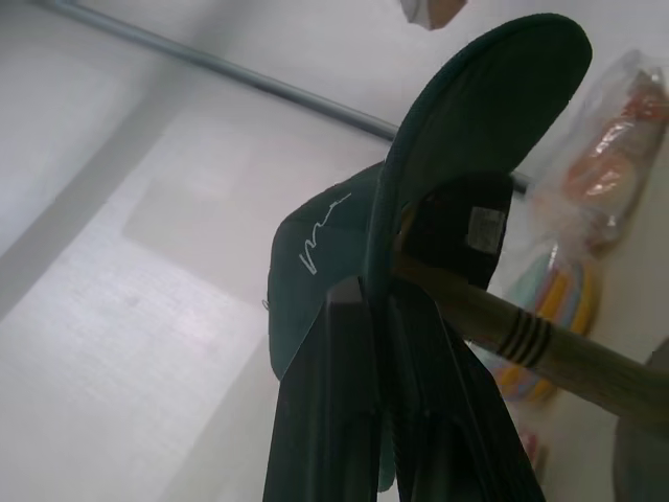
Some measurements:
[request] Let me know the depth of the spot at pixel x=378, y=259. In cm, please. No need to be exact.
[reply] The spot at pixel x=378, y=259 lies at roughly 8 centimeters from the camera.
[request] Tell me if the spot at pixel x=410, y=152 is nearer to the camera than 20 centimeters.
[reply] Yes.
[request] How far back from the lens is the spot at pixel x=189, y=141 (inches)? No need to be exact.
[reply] Relative to the camera, the spot at pixel x=189, y=141 sits at a depth of 33 inches.
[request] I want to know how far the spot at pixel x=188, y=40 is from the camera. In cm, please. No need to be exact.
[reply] The spot at pixel x=188, y=40 appears at a camera distance of 89 centimeters.
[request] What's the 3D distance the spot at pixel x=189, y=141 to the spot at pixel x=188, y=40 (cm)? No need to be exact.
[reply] The distance of the spot at pixel x=189, y=141 from the spot at pixel x=188, y=40 is about 25 centimeters.
